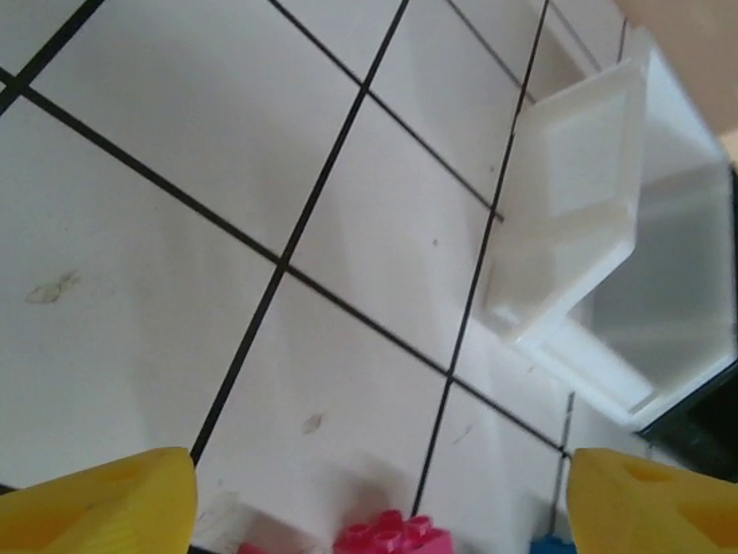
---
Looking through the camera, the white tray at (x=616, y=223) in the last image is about 222 mm away.
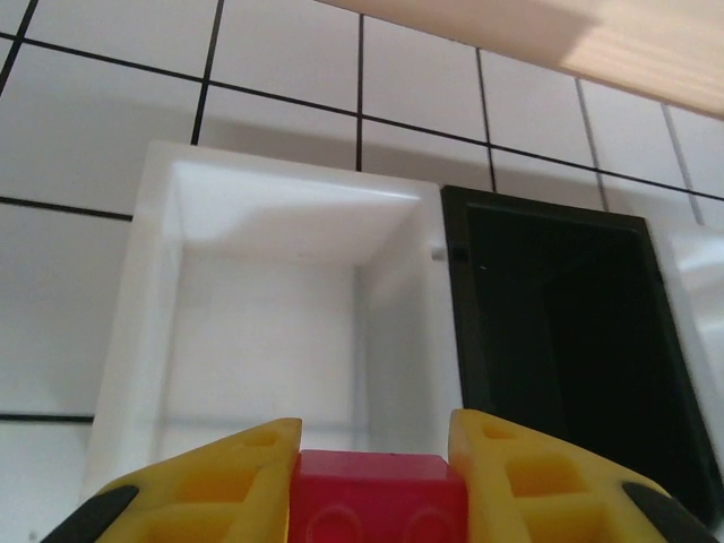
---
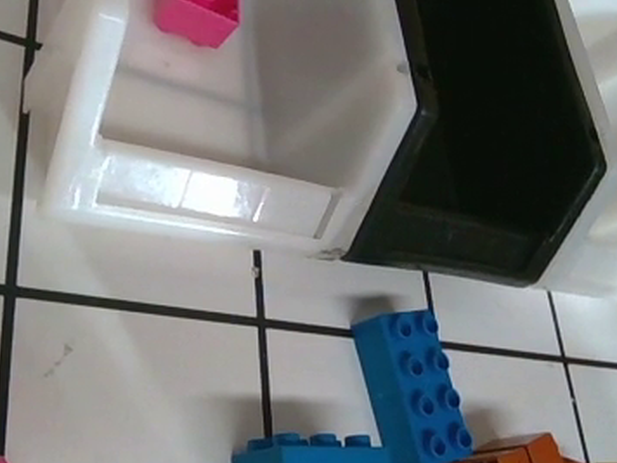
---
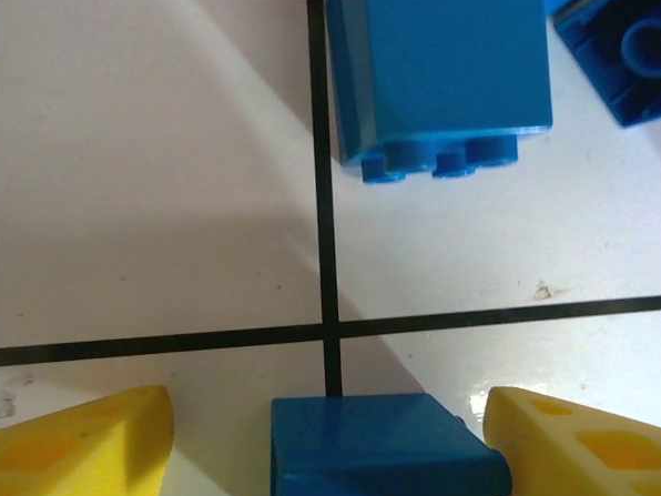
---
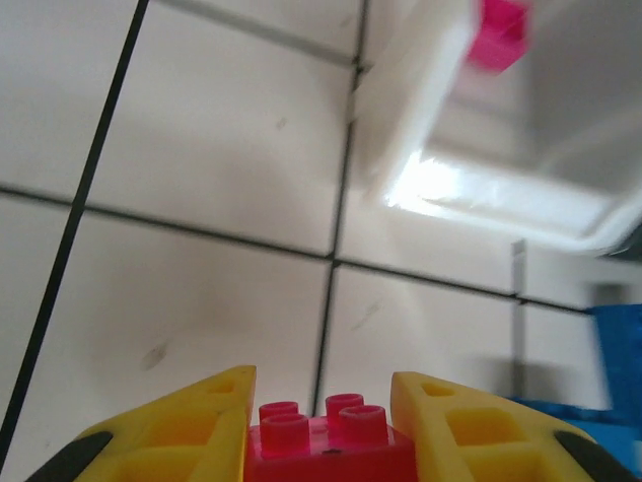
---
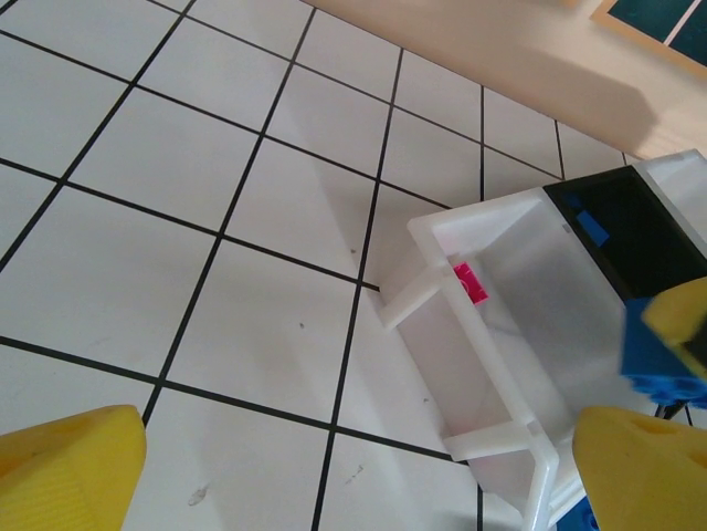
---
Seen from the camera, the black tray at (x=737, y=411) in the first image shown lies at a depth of 359 mm.
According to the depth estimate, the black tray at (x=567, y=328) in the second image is 266 mm from the camera.
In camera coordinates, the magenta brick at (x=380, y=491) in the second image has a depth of 62 mm.
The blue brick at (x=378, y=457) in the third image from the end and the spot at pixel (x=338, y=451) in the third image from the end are 7 mm apart.
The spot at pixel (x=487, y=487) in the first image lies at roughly 252 mm from the camera.
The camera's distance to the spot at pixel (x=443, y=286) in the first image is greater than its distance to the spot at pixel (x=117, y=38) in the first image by 80 mm.
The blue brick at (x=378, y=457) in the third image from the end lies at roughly 68 mm from the camera.
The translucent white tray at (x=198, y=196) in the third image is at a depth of 228 mm.
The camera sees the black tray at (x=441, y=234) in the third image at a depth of 299 mm.
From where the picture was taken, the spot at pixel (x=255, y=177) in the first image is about 202 mm away.
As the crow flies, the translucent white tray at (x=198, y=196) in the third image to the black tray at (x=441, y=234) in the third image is 117 mm.
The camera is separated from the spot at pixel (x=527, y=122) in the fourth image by 75 mm.
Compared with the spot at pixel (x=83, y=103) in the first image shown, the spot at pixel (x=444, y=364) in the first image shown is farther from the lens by 82 mm.
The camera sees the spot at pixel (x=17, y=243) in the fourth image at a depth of 90 mm.
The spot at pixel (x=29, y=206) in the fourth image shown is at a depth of 90 mm.
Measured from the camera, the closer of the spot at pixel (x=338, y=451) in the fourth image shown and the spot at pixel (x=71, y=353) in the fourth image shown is the spot at pixel (x=338, y=451) in the fourth image shown.
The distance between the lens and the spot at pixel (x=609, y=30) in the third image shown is 449 mm.
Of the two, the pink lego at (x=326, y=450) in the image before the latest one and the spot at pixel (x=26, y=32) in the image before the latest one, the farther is the spot at pixel (x=26, y=32) in the image before the latest one.
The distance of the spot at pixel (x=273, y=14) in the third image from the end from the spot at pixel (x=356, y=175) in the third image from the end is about 40 mm.
